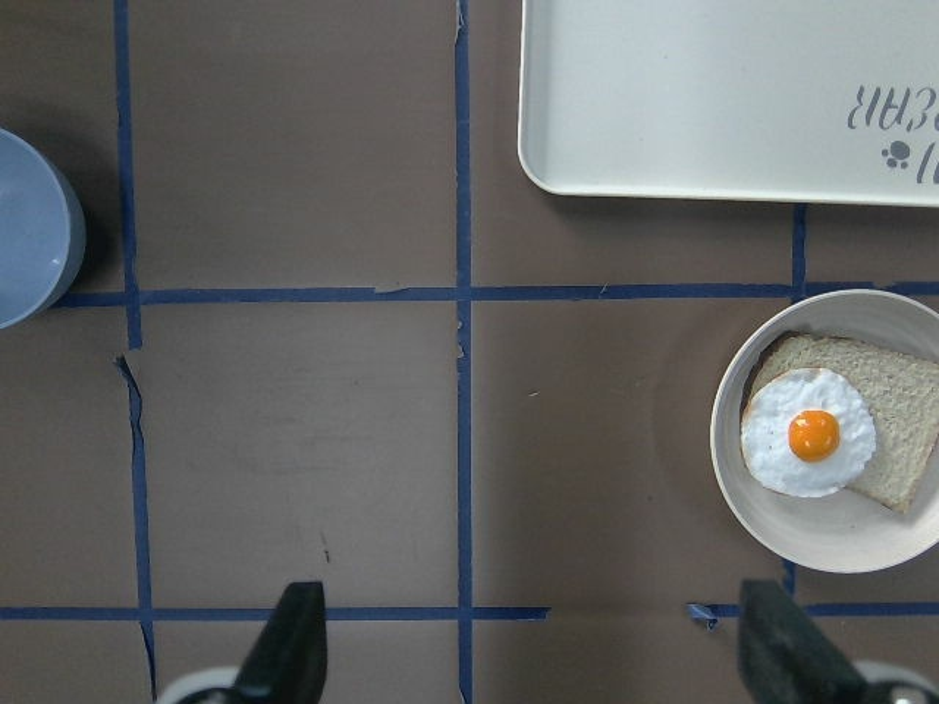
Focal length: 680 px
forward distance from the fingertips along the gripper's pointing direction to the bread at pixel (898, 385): 32.3 cm
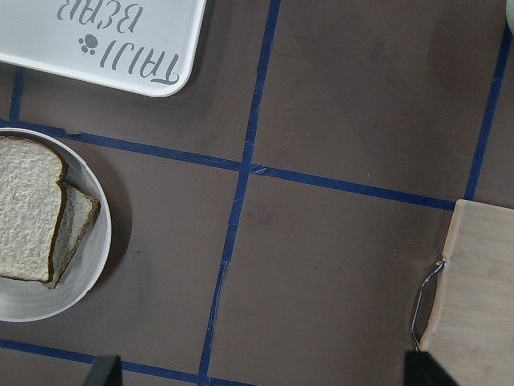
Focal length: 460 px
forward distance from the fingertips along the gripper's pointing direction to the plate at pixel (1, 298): 32.7 cm
